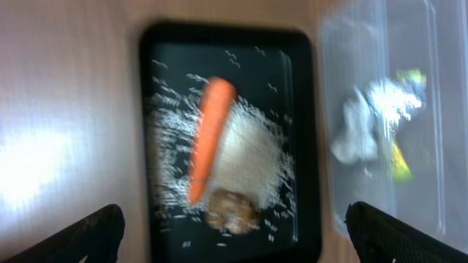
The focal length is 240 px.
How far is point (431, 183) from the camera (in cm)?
29.8
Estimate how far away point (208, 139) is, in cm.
24.1
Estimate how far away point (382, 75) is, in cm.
31.9
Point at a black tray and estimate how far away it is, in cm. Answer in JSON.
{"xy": [189, 46], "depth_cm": 25.3}
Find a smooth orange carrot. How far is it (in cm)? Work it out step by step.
Location: (220, 93)
Opposite edges: (190, 180), (224, 79)
Size in the image = sqrt((224 - 190)^2 + (180 - 79)^2) = 107 px
True size: about 10.8 cm
Depth = focal length * true size / size in the image = 240 * 10.8 / 107 = 24.2 cm
